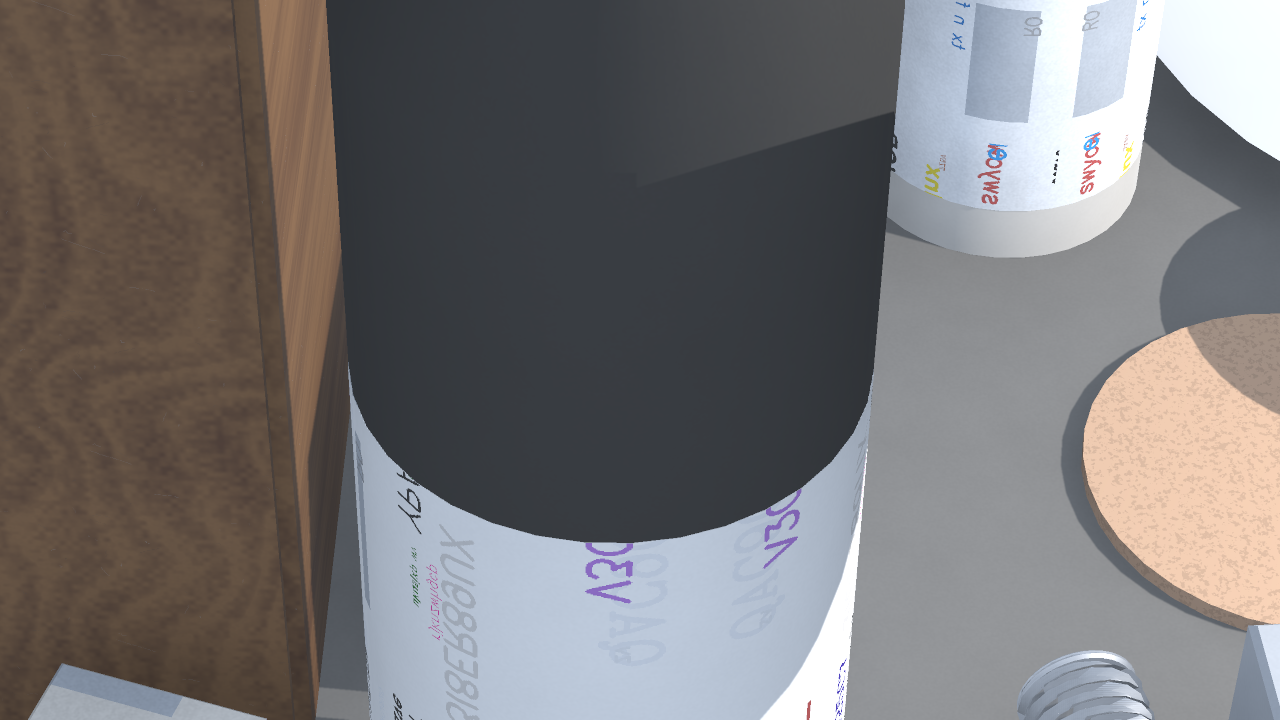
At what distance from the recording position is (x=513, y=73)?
1.599ft

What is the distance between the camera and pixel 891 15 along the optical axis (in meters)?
0.511

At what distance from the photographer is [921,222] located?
82.5cm

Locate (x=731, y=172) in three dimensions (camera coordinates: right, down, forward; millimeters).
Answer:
(13, -27, 493)

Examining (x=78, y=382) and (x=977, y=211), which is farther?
(x=977, y=211)

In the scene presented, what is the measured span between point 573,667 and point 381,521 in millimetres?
41

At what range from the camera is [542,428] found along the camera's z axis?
0.526 metres

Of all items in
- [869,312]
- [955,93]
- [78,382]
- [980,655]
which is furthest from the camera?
[955,93]

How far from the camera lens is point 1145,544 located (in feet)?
2.463

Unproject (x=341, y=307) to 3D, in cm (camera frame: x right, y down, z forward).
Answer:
(-6.6, -1.2, 75.5)

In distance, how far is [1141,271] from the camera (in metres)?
0.821

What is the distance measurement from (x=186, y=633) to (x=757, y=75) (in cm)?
24.4

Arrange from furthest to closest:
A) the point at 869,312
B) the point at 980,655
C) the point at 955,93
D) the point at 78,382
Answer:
the point at 955,93
the point at 980,655
the point at 78,382
the point at 869,312

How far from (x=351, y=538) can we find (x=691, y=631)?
0.207 m

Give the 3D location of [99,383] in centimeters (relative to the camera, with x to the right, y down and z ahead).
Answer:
(-10.1, 0.4, 63.9)

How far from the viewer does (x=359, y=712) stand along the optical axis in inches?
28.27

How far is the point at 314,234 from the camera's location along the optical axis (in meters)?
0.691

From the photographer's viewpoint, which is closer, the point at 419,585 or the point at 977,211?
the point at 419,585

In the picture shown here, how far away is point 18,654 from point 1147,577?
0.798 ft

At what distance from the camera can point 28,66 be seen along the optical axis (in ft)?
1.923

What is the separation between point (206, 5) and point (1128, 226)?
32.1 centimetres

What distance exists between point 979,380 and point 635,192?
1.027 ft
